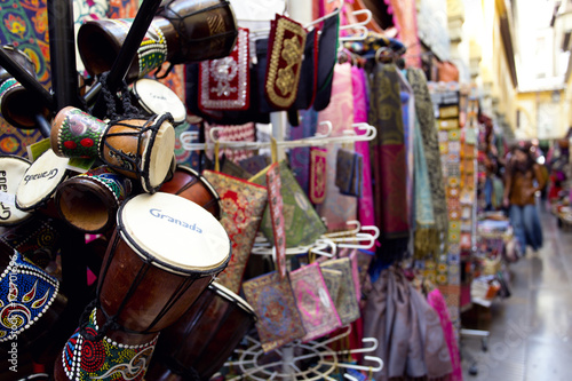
1. What distance is the patterned clutch bag at [238, 221] from the camera at?
In this image, the depth of the patterned clutch bag at [238, 221] is roughly 119.6 cm.
2. Is the camera closer to pixel [25, 16] than to the wire display stand at [301, 360]?
Yes.
3. Is pixel [381, 113] or the djembe drum at [118, 143] the nearer one?
Of pixel [381, 113] and the djembe drum at [118, 143], the lower depth value goes to the djembe drum at [118, 143].
4. Tell me how far it is between the wire display stand at [301, 360] and the djembe drum at [118, 143].
In the real scene, the wire display stand at [301, 360] and the djembe drum at [118, 143] are separated by 100.3 cm, point to point.
5. How far does pixel [7, 326] lie from the point of view of this shot?
The distance from the camera to pixel [7, 326] is 81.5 cm.
